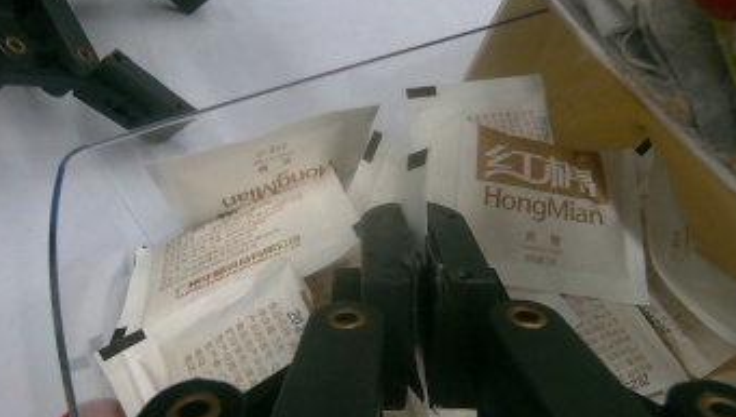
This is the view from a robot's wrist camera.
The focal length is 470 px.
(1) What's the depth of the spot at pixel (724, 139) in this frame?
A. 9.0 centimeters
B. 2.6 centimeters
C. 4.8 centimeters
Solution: A.
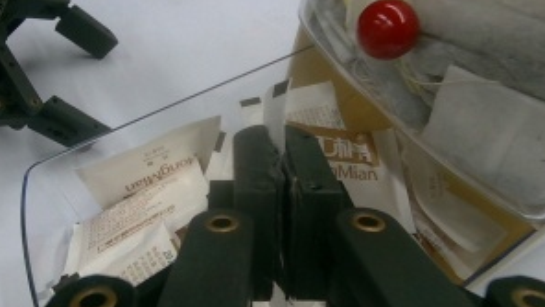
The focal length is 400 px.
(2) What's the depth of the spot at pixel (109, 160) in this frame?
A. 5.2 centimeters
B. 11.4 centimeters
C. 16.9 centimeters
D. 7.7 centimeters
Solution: C.
